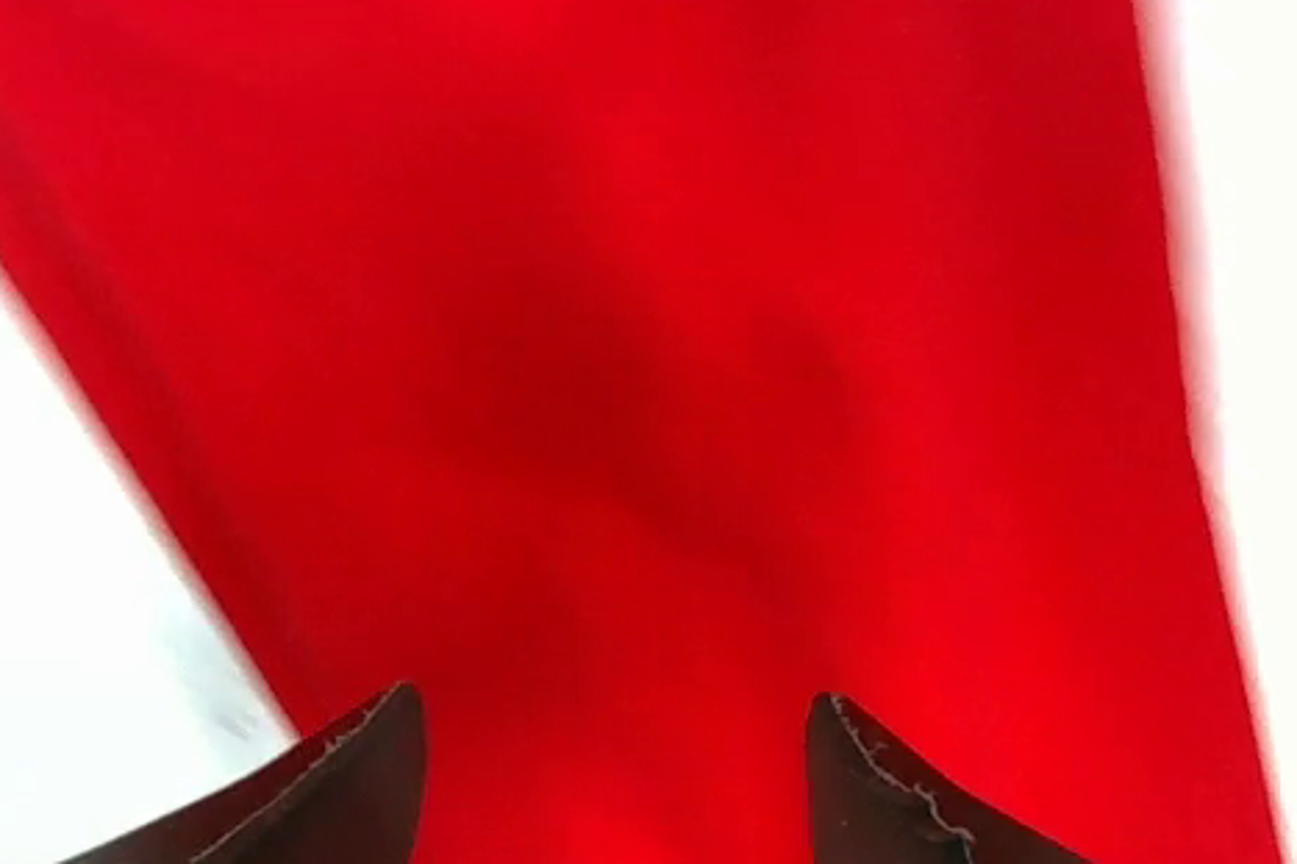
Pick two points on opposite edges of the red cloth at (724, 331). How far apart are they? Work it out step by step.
Real span: about 19.6 cm
Edge pixels: (239, 635), (1141, 71)
Span in pixels = sqrt((1141 - 239)^2 + (635 - 71)^2) = 1064 px
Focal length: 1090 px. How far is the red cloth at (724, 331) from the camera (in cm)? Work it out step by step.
Depth = focal length * real span / span in pixels = 1090 * 19.6 / 1064 = 20.1 cm
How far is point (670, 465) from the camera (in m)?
0.204
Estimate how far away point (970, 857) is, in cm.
9.0
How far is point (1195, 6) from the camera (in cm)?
19.1
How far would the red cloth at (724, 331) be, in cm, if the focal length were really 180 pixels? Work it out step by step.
Depth = focal length * real span / span in pixels = 180 * 19.6 / 1064 = 3.3 cm
